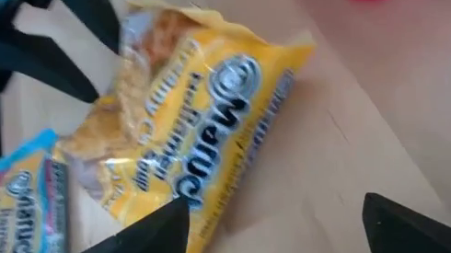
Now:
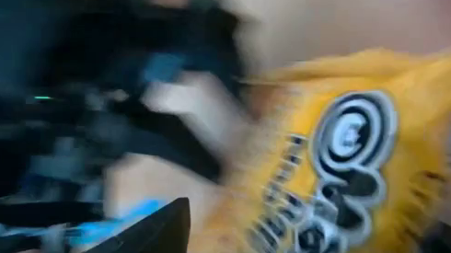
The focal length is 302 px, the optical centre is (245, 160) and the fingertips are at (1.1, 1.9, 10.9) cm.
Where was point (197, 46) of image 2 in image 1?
out of view
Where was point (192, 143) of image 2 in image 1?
[70, 67]
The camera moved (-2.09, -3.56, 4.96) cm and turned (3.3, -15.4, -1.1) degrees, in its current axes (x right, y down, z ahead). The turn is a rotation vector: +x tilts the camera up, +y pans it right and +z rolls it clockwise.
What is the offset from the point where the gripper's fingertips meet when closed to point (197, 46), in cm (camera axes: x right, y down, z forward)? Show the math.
Same point in image 1: out of view, so can't triangulate
Depth by eye ≈ 14.7 cm
Right of the camera = (x - centre x) * depth / focal length = (197 - 245) * 14.7 / 302 = -2.3 cm
Down from the camera = (y - centre y) * depth / focal length = (46 - 160) * 14.7 / 302 = -5.5 cm
Offset = (right, down, depth) - fingertips = (-2.3, -5.5, 14.7) - (1.1, 1.9, 10.9) = (-3.4, -7.4, 3.8) cm
Would the fingertips close on that exact spot? no
